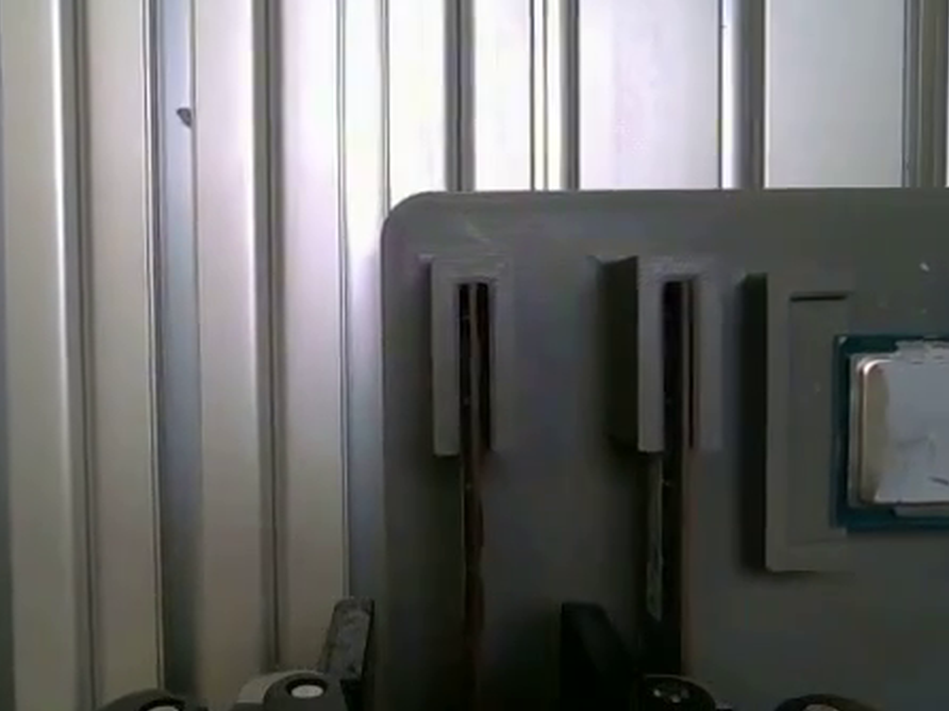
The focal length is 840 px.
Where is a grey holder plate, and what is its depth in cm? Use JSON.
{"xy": [788, 603], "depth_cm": 17.0}
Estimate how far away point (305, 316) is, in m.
0.18
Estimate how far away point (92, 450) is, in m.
0.18
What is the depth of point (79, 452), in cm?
17.7
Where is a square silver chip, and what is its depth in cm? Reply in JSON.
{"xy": [935, 401], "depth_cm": 15.7}
